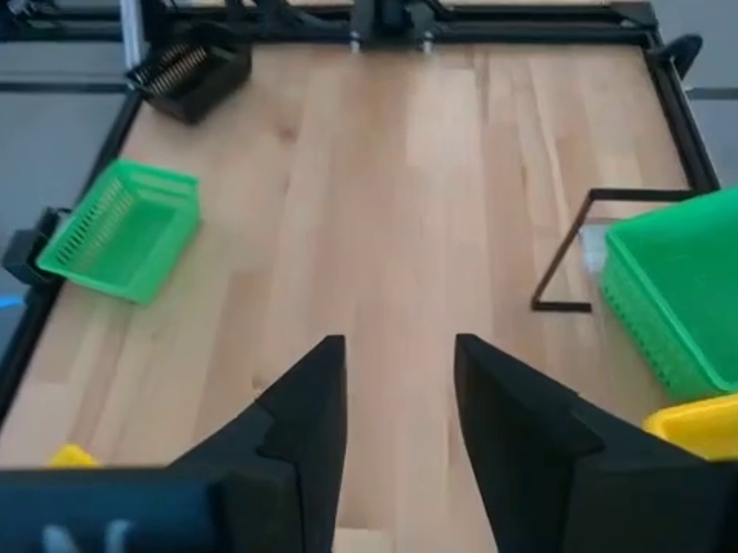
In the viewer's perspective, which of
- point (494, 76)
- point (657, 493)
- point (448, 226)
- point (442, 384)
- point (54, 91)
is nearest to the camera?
point (657, 493)

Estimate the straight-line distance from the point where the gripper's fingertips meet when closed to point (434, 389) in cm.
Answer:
38.1

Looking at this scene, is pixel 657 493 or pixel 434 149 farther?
pixel 434 149

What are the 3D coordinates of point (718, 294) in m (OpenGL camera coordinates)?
(0.236, -0.012, -0.340)

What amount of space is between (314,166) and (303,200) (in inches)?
2.19

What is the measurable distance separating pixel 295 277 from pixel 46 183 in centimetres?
163.3

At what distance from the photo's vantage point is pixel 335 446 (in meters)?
0.081

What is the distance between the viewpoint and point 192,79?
71.5 cm

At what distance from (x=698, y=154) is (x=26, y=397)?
802mm

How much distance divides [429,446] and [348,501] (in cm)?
8.6

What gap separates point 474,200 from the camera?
1.963 ft

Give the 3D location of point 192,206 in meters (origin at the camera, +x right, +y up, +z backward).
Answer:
(-0.201, 0.080, -0.566)

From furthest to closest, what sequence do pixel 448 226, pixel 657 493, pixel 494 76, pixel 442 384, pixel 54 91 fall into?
1. pixel 54 91
2. pixel 494 76
3. pixel 448 226
4. pixel 442 384
5. pixel 657 493

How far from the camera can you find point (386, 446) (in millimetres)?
449

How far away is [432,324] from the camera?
513 mm

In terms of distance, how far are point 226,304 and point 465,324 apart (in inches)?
9.93

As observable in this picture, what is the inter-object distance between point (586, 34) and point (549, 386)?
0.809 m

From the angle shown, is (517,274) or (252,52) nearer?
(517,274)

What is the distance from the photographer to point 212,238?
581mm

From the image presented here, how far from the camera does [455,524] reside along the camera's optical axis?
0.413 meters

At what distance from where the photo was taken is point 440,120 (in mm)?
670

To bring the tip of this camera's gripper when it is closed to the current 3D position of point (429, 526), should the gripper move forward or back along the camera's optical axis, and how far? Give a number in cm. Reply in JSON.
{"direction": "forward", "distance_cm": 30.4}

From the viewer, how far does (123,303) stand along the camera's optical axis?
1.774 feet

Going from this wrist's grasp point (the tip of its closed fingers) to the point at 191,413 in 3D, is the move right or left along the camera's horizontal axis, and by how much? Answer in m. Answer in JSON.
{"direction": "left", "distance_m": 0.178}

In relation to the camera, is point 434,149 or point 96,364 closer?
point 96,364

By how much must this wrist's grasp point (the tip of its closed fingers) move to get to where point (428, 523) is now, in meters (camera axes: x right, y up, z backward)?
(0.041, -0.186, -0.305)

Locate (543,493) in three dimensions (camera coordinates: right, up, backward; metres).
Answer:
(0.024, -0.030, -0.068)
